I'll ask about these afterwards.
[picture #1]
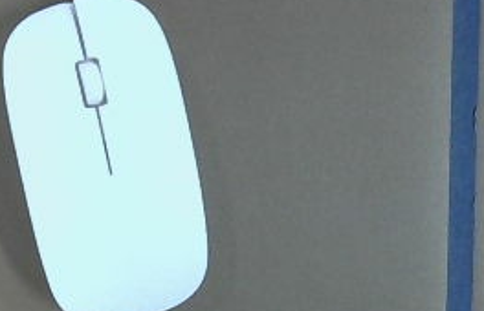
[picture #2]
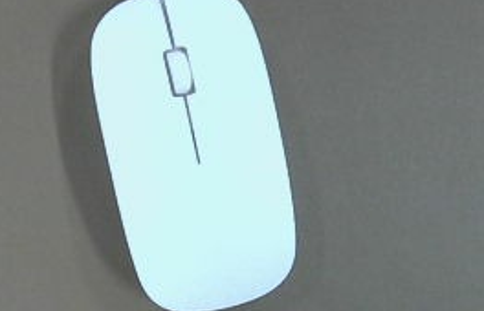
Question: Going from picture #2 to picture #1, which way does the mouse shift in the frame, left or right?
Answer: Left.

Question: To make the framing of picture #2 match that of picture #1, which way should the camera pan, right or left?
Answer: Right.

